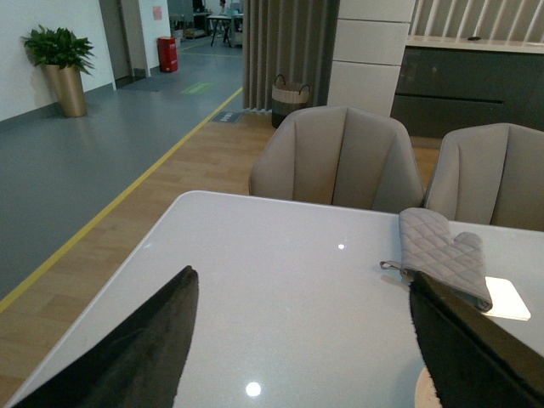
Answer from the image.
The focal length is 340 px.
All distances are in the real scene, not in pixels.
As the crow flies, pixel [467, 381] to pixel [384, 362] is 0.431 metres.
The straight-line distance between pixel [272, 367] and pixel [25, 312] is 1.352 metres.
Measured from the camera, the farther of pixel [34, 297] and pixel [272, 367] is pixel [34, 297].
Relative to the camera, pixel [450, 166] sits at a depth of 0.853 metres.
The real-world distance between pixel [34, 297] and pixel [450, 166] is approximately 1.626 metres.
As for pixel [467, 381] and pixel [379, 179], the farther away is pixel [379, 179].
